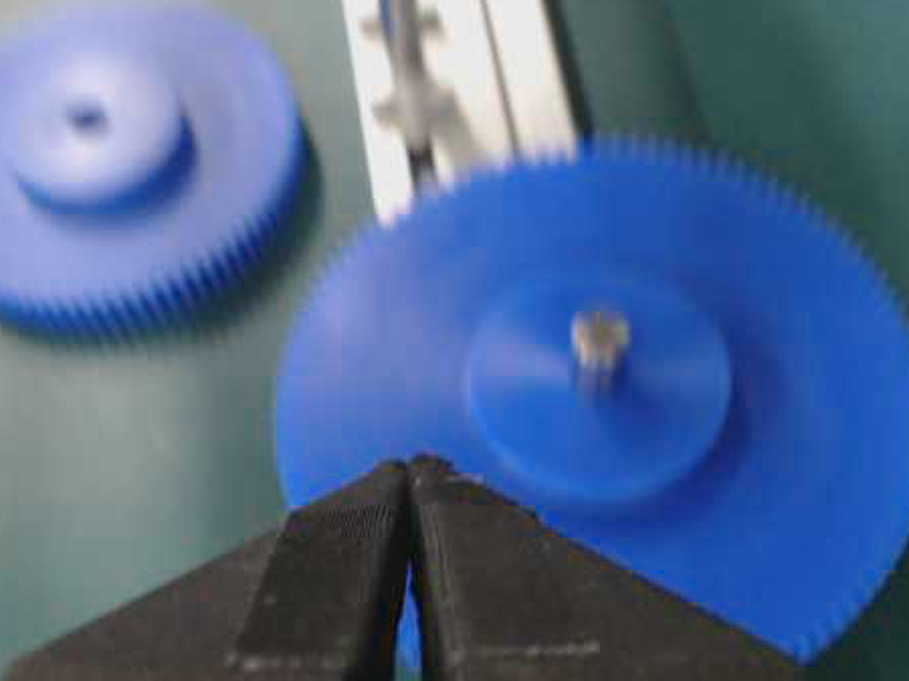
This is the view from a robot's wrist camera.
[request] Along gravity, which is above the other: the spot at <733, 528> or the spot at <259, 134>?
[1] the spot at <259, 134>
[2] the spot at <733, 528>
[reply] 2
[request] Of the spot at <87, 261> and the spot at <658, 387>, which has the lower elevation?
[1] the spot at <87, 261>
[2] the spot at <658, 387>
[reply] 1
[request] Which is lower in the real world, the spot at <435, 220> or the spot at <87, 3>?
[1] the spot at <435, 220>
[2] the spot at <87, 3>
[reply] 2
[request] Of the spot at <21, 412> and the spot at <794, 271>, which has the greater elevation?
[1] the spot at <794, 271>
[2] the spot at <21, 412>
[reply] 1
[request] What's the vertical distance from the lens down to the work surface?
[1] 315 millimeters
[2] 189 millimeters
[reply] 1
